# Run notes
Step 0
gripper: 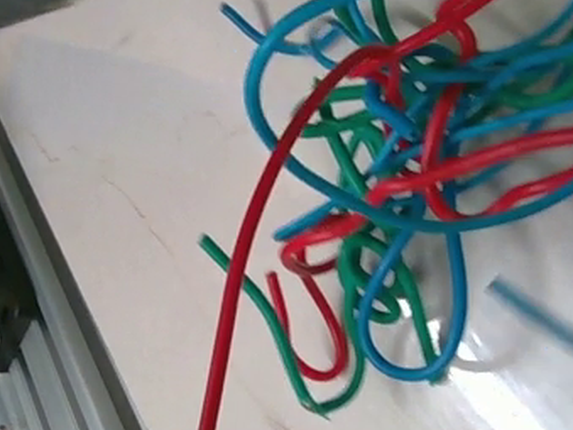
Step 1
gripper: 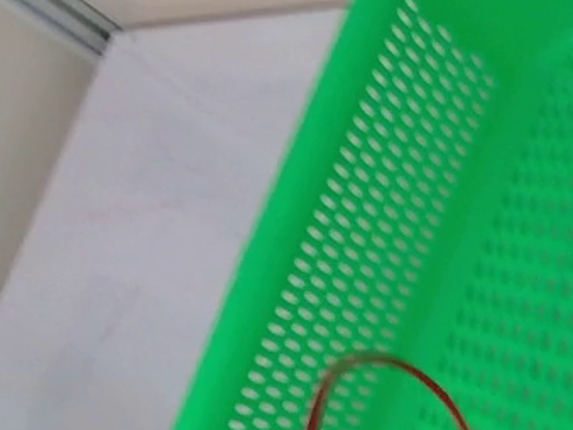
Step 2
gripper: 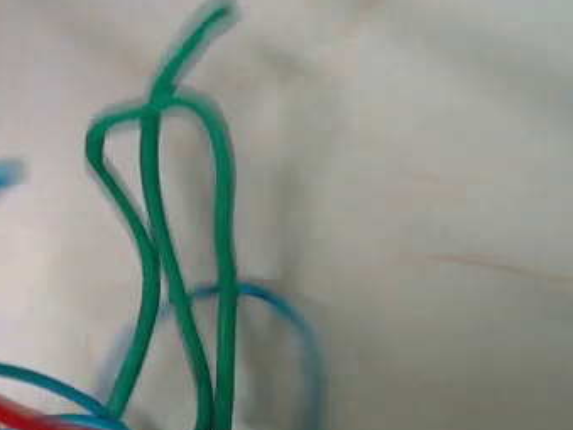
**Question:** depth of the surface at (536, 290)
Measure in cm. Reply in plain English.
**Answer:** The z-distance from the camera to the surface at (536, 290) is 9.9 centimeters.

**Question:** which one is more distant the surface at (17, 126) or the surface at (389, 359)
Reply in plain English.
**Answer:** Of the surface at (17, 126) and the surface at (389, 359), the one farther from the camera is the surface at (17, 126).

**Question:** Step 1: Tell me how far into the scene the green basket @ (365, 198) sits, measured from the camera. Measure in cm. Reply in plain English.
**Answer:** The range from the camera to the green basket @ (365, 198) is 29.9 centimeters.

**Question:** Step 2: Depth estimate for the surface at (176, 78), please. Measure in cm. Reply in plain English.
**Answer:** The depth of the surface at (176, 78) is 12.3 centimeters.

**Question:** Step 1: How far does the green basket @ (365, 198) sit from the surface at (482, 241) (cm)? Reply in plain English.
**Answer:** Measured point to point, the surface at (482, 241) and the green basket @ (365, 198) are 6.3 centimeters apart.

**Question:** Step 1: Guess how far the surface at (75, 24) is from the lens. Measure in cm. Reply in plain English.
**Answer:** In camera coordinates, the surface at (75, 24) has a depth of 66.3 centimeters.

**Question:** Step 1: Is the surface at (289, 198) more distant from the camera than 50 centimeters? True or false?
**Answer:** false

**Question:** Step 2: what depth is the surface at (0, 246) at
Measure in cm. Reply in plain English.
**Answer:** From the look of it, the surface at (0, 246) is 13.1 centimeters from the camera.

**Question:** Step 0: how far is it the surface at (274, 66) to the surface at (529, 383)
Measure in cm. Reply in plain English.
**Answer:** From the surface at (274, 66) to the surface at (529, 383) it is 11.6 centimeters.

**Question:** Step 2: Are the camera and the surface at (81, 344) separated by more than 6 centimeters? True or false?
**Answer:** true

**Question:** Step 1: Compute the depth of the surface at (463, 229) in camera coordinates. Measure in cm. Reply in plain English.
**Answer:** The distance between the lens and the surface at (463, 229) is 32.6 centimeters.

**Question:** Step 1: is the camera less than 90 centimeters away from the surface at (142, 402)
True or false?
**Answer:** true

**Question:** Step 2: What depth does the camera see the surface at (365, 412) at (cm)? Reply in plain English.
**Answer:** Looking through the camera, the surface at (365, 412) is about 10.3 centimeters away.

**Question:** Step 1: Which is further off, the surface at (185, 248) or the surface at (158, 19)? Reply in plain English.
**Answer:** Of the surface at (185, 248) and the surface at (158, 19), the one with the larger depth is the surface at (158, 19).

